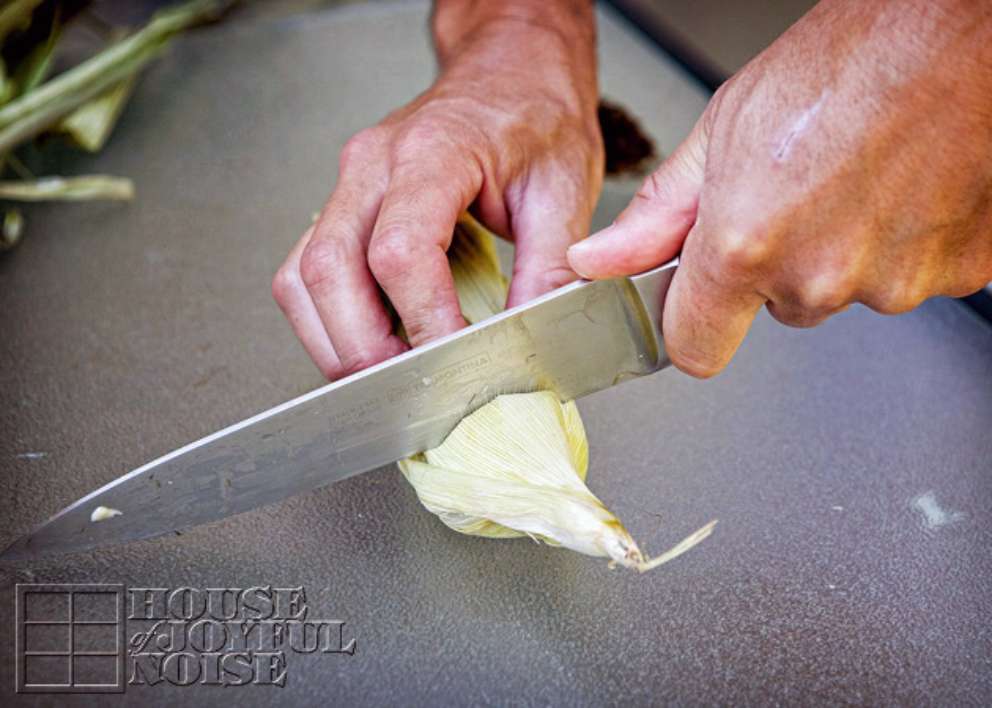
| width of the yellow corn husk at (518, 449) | 63 mm |
